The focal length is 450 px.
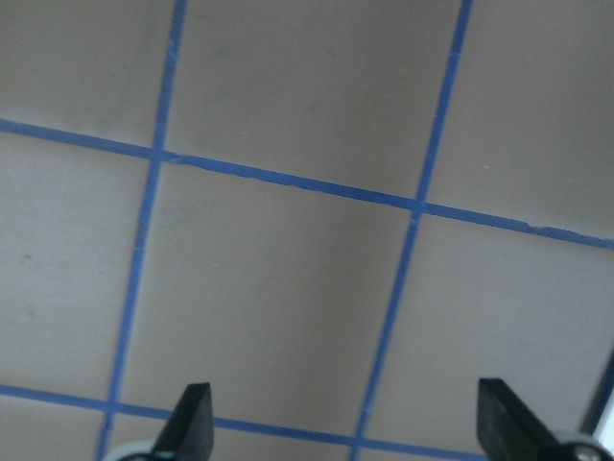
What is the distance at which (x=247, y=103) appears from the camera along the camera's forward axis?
0.384 metres

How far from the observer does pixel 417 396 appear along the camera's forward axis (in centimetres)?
43.7

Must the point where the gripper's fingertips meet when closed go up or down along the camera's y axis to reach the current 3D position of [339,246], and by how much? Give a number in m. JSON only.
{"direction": "up", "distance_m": 0.043}

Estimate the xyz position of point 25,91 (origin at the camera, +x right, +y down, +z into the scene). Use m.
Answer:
(-0.237, -0.116, 0.370)

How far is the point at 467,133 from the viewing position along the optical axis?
15.78 inches

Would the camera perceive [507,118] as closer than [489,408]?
No

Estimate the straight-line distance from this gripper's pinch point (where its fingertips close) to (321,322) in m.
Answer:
0.259

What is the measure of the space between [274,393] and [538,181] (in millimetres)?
317

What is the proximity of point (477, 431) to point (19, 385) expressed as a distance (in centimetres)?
42.1

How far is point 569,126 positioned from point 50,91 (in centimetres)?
45.6

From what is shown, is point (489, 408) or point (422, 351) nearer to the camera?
point (489, 408)

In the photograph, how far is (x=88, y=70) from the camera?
371 millimetres

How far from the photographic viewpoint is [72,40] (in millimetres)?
367

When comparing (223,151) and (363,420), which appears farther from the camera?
(363,420)

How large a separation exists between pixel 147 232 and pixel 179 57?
0.153m

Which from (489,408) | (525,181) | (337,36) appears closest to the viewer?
(489,408)

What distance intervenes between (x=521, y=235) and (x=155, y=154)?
1.119 ft

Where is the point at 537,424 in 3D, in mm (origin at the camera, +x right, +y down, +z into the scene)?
(59, 50, 115)

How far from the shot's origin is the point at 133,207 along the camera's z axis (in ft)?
1.281

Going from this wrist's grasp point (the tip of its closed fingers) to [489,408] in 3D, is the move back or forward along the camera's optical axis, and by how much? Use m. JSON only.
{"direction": "back", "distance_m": 0.025}

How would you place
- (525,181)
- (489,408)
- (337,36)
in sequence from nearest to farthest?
(489,408) < (337,36) < (525,181)

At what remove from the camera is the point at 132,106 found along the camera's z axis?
0.378 metres

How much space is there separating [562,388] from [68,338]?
1.572ft

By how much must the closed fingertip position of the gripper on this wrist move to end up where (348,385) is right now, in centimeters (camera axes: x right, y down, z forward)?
(2.6, 9.1, 26.9)

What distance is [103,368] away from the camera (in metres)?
0.410

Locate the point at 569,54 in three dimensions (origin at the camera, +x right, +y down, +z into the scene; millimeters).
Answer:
(232, -157, 396)

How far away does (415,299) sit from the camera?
0.421 meters
